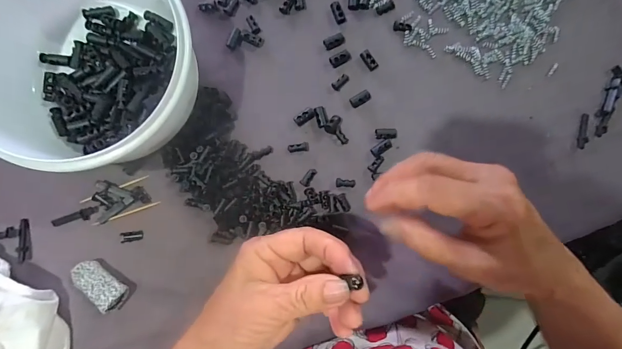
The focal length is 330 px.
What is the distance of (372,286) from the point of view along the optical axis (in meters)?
0.30

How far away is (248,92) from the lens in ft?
0.99

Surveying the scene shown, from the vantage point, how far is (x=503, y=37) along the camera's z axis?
0.31 m

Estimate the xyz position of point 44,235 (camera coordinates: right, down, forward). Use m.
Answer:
(-0.229, 0.052, 0.284)

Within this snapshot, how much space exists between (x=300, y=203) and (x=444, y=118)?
15.5cm

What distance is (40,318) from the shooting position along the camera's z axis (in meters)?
0.26

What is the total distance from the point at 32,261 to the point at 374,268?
0.974ft

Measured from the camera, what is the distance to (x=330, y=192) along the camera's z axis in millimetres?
301

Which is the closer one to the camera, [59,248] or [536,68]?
[59,248]

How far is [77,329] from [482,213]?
0.33 metres

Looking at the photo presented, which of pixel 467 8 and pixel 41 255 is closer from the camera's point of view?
pixel 41 255

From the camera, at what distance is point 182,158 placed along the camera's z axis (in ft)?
0.95

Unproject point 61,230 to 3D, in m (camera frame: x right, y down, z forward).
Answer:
(-0.215, 0.048, 0.285)

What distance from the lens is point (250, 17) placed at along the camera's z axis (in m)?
0.30

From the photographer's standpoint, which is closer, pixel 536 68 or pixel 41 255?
pixel 41 255

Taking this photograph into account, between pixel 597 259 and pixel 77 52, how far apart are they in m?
0.65

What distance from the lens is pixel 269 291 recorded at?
20.6cm

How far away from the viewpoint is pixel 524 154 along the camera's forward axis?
1.033ft

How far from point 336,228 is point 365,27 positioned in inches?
7.46

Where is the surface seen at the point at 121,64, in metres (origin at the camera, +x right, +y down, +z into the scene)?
(-0.157, -0.091, 0.273)

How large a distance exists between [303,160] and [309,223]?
56mm
